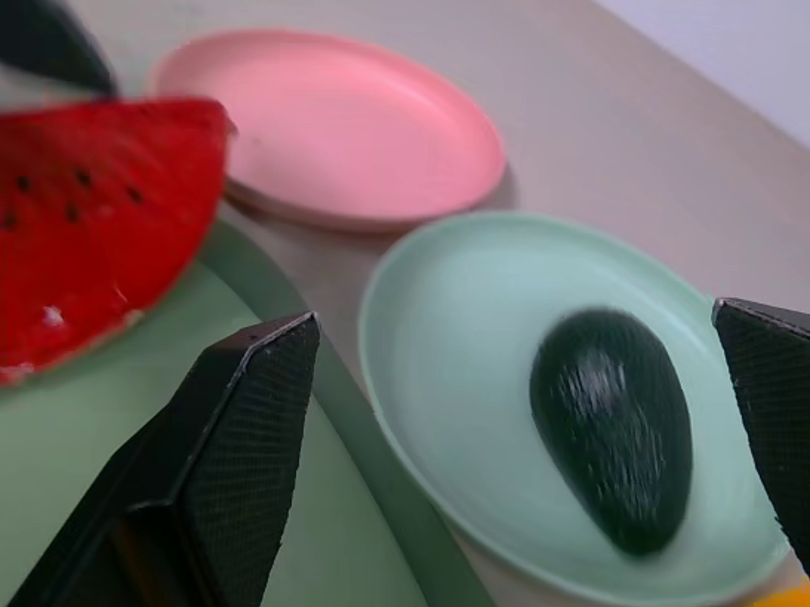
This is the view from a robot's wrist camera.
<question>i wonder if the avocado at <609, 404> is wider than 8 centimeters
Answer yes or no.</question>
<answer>no</answer>
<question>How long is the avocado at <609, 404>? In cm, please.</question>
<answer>9.0 centimeters</answer>
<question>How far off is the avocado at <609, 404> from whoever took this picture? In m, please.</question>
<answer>0.213 meters</answer>
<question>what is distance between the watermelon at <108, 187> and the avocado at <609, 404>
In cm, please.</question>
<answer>18.6 centimeters</answer>
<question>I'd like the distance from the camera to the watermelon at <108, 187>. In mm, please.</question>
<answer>187 millimeters</answer>
